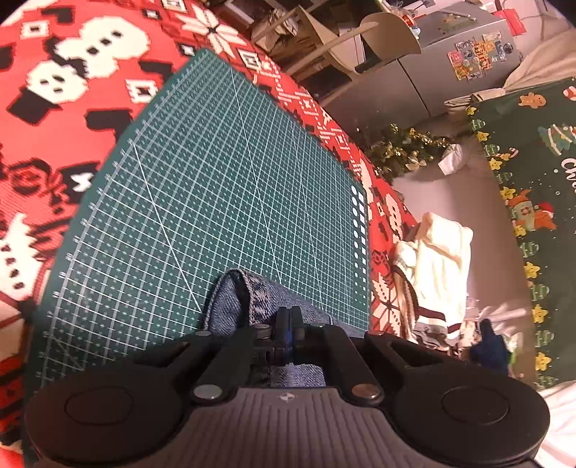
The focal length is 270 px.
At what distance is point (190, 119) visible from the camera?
0.180 m

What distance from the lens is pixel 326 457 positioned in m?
0.038

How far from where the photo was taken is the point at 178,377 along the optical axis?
6.3 centimetres

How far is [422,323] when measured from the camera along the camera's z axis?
39.0 centimetres

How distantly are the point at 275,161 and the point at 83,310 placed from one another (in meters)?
0.205

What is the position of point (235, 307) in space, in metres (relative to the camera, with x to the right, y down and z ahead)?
(-0.030, 0.033, 0.151)

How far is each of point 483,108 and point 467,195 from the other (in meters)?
0.521

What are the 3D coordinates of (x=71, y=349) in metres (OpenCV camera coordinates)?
(-0.103, 0.047, 0.090)

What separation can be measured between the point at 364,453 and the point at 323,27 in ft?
4.541

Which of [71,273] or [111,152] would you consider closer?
[71,273]

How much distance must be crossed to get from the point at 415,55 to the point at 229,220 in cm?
162.2

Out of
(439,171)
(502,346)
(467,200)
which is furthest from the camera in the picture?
(439,171)

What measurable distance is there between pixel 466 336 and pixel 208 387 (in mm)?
985

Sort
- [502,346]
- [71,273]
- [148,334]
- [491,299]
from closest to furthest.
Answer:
[71,273] < [148,334] < [502,346] < [491,299]

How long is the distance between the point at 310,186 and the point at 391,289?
198 mm

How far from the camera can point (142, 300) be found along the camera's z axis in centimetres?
12.6

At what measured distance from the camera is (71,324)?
9.3 cm

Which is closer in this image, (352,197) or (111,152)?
(111,152)

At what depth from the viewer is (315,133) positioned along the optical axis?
336mm

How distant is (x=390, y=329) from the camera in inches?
13.47

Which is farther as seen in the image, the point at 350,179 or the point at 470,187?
the point at 470,187

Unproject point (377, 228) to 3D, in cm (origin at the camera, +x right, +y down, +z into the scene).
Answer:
(13.8, -3.4, 39.6)

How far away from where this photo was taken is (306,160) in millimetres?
290
